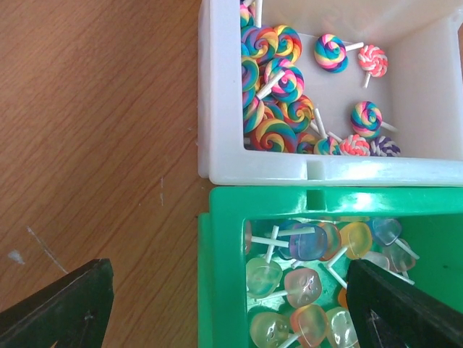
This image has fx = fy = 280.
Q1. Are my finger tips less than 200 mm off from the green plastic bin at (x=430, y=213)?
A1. yes

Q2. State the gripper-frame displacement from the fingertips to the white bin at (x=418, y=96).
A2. right by 127 mm / up by 40 mm / forward by 123 mm

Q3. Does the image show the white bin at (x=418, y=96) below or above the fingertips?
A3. above

